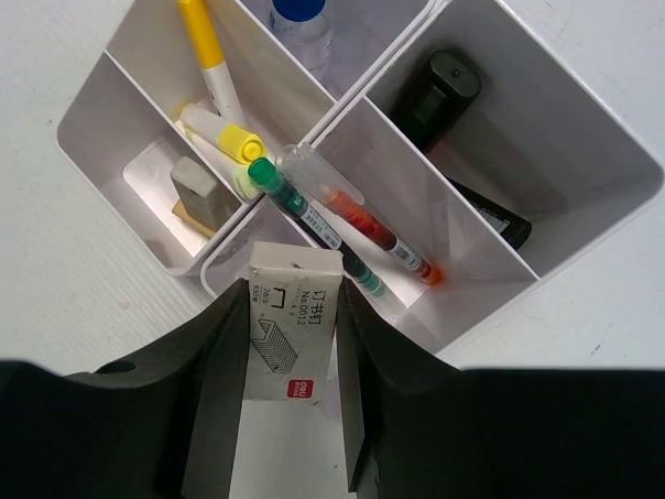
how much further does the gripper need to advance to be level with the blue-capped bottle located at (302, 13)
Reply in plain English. 4.1 inches more.
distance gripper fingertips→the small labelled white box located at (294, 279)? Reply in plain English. Around 0.6 inches to the small labelled white box located at (294, 279).
